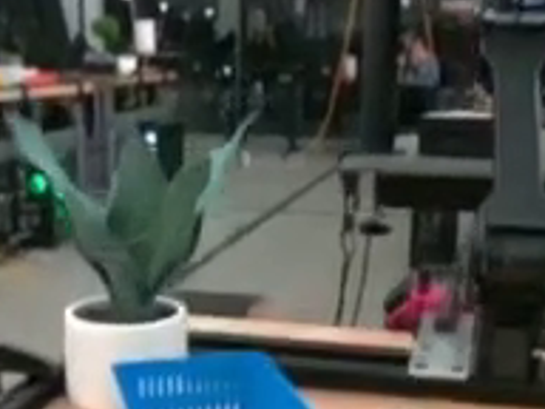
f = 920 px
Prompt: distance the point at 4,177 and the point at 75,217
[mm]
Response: 4588 millimeters

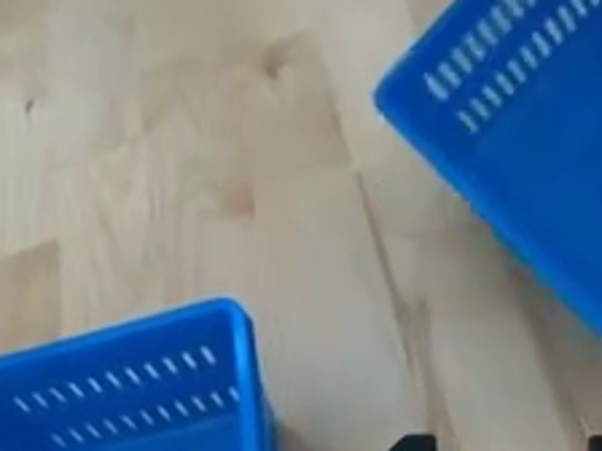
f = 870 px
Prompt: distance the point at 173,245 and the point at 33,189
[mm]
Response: 88 millimeters

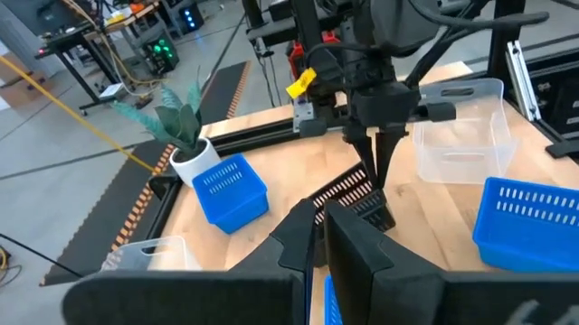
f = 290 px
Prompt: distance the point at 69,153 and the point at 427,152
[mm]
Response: 3845 millimeters

